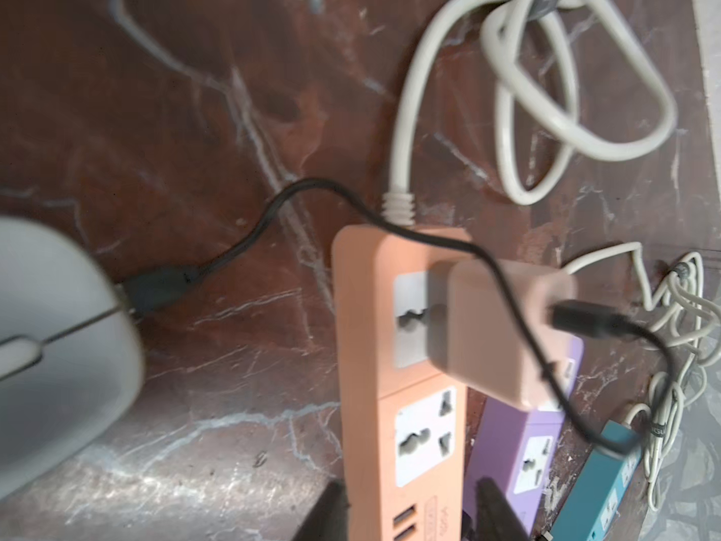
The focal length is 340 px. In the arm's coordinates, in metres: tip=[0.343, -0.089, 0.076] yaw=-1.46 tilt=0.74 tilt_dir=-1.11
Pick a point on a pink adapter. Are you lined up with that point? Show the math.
Pink adapter: at (503, 332)
Spot straight below the gripper: (311, 403)
Gap right in the image: about 0.034 m
Gap up in the image: about 0.038 m
Image right, in the arm's axes = (cos(yaw), sin(yaw)) = (cos(-1.46), sin(-1.46)) = (0.111, -0.994)
Image up, in the arm's axes = (-sin(yaw), cos(yaw)) = (0.994, 0.111)
Move = gap right * image right + gap up * image up = 0.034 * (0.111, -0.994) + 0.038 * (0.994, 0.111) = (0.042, -0.030) m
New position = tip + move = (0.343, -0.089) + (0.042, -0.030) = (0.385, -0.119) m
Length of the move = sqrt(0.042^2 + (-0.030)^2) = 0.052 m
Lined up (within 0.02 m)? 0.052 >= 0.02, so no
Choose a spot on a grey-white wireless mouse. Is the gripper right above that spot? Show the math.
Grey-white wireless mouse: at (17, 357)
Spot straight below the gripper: (311, 403)
Gap right in the image: about -0.071 m
Gap up in the image: about 0.045 m
Image right, in the arm's axes = (cos(yaw), sin(yaw)) = (cos(-1.46), sin(-1.46)) = (0.111, -0.994)
Image up, in the arm's axes = (-sin(yaw), cos(yaw)) = (0.994, 0.111)
Move = gap right * image right + gap up * image up = -0.071 * (0.111, -0.994) + 0.045 * (0.994, 0.111) = (0.037, 0.076) m
New position = tip + move = (0.343, -0.089) + (0.037, 0.076) = (0.380, -0.013) m
Length of the move = sqrt(0.037^2 + 0.076^2) = 0.085 m
Lined up (within 0.02 m)? 0.085 >= 0.02, so no
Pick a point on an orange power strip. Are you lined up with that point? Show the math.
Orange power strip: at (402, 421)
Spot straight below the gripper: (311, 403)
Gap right in the image: about 0.023 m
Gap up in the image: about -0.003 m
Image right, in the arm's axes = (cos(yaw), sin(yaw)) = (cos(-1.46), sin(-1.46)) = (0.111, -0.994)
Image up, in the arm's axes = (-sin(yaw), cos(yaw)) = (0.994, 0.111)
Move = gap right * image right + gap up * image up = 0.023 * (0.111, -0.994) + (-0.003) * (0.994, 0.111) = (0.000, -0.023) m
New position = tip + move = (0.343, -0.089) + (0.000, -0.023) = (0.343, -0.112) m
Length of the move = sqrt(0.000^2 + (-0.023)^2) = 0.023 m
Lined up (within 0.02 m)? 0.023 >= 0.02, so no
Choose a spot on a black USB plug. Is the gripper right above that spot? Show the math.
Black USB plug: at (587, 318)
Spot straight below the gripper: (311, 403)
Gap right in the image: about 0.041 m
Gap up in the image: about 0.046 m
Image right, in the arm's axes = (cos(yaw), sin(yaw)) = (cos(-1.46), sin(-1.46)) = (0.111, -0.994)
Image up, in the arm's axes = (-sin(yaw), cos(yaw)) = (0.994, 0.111)
Move = gap right * image right + gap up * image up = 0.041 * (0.111, -0.994) + 0.046 * (0.994, 0.111) = (0.050, -0.036) m
New position = tip + move = (0.343, -0.089) + (0.050, -0.036) = (0.393, -0.125) m
Length of the move = sqrt(0.050^2 + (-0.036)^2) = 0.062 m
Lined up (within 0.02 m)? 0.062 >= 0.02, so no
